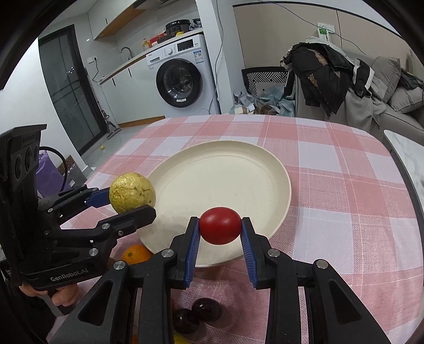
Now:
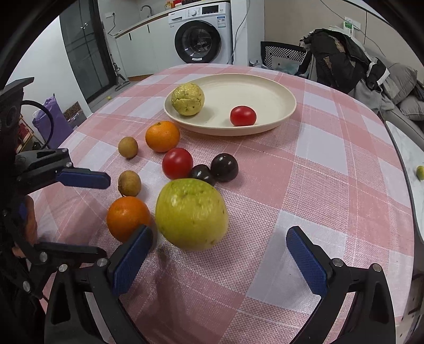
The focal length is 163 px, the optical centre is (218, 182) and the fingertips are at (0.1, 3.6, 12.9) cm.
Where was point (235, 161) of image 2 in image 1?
[216, 305]
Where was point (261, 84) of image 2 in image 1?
[245, 152]
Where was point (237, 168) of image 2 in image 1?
[219, 314]
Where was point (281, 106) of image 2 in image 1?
[272, 191]
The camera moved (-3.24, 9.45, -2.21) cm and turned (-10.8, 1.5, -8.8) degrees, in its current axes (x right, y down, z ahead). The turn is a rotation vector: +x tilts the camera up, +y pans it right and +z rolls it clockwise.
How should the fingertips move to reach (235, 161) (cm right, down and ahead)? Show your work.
Same point in image 1: (216, 305)
Lens distortion: too large to triangulate
Depth ≈ 13.2 cm
Right of the camera = (x − centre x) × depth ÷ focal length = (235 − 218) × 13.2 ÷ 163 = 1.4 cm
Down from the camera = (y − centre y) × depth ÷ focal length = (161 − 182) × 13.2 ÷ 163 = -1.7 cm
Offset = (right, down, depth) − fingertips = (1.4, -1.7, 13.2) − (0.1, 3.6, 12.9) = (1.3, -5.3, 0.3) cm
Between the fingers? no
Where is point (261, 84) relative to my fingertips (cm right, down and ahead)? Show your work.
Same point in image 1: (245, 152)
Lens distortion: too large to triangulate
Depth ≈ 24.0 cm
Right of the camera ≈ 7.4 cm
Down from the camera ≈ -17.2 cm
Offset = (right, down, depth) − fingertips = (7.4, -17.2, 24.0) − (0.1, 3.6, 12.9) = (7.3, -20.8, 11.1) cm
Between the fingers? no
